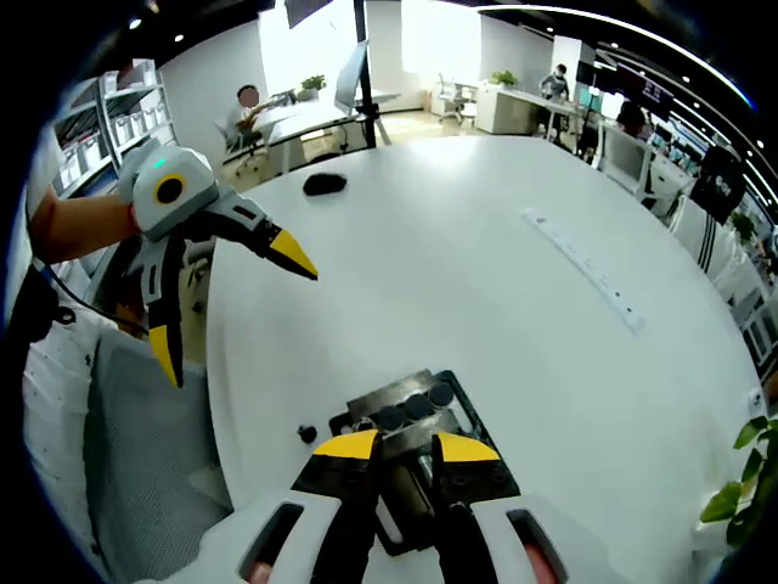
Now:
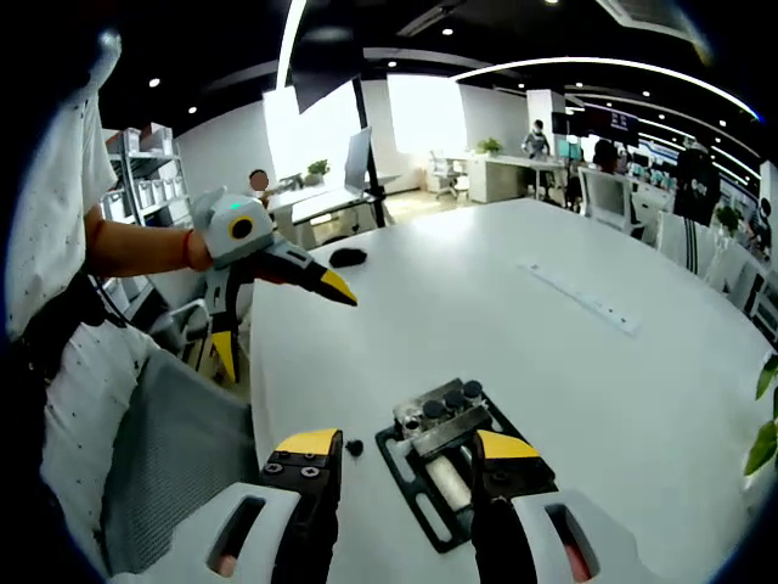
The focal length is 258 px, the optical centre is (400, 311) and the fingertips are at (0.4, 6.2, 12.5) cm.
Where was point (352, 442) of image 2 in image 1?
[305, 429]
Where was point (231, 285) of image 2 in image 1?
[169, 259]
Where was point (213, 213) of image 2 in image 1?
[137, 177]
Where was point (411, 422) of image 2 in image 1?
[366, 424]
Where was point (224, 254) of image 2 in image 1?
[155, 225]
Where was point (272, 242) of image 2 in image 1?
[217, 196]
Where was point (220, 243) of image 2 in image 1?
[147, 213]
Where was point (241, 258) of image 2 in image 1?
[178, 224]
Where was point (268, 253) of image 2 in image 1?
[210, 212]
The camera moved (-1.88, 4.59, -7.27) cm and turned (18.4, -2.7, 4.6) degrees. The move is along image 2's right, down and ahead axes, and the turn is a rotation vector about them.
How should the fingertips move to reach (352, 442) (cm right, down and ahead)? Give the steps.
Match in image 1: (305, 429)
Lens distortion: large, but it has little effect on this depth
Without the rotation = (305, 429) rotated by (-18.4, 2.7, -4.6) degrees = (313, 557)
Shift in y = 557 − 442 = 115 px
Pixels from centre = 557 − 311 = 246 px
Depth = (focal length × move down − pixels from centre × move ahead) ÷ shift = (258 × 4.59 − 246 × (-7.27)) ÷ 115 = (1184.22 − (-1788.42)) ÷ 115 = 2972.64 ÷ 115 = 25.8 cm
Right of the camera ≈ -5.4 cm
Down from the camera ≈ 14.7 cm
Offset = (right, down, depth) − fingertips = (-5.4, 14.7, 25.8) − (0.4, 6.2, 12.5) = (-5.8, 8.5, 13.3) cm
Between the fingers? no
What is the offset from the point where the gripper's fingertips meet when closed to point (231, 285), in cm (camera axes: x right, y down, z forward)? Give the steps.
Match in image 1: (169, 259)
Lens distortion: too large to triangulate
Depth by eye ≈ 23.4 cm
Right of the camera ≈ -18.2 cm
Down from the camera ≈ -2.8 cm
Offset = (right, down, depth) − fingertips = (-18.2, -2.8, 23.4) − (0.4, 6.2, 12.5) = (-18.6, -9.0, 10.9) cm
Between the fingers? no
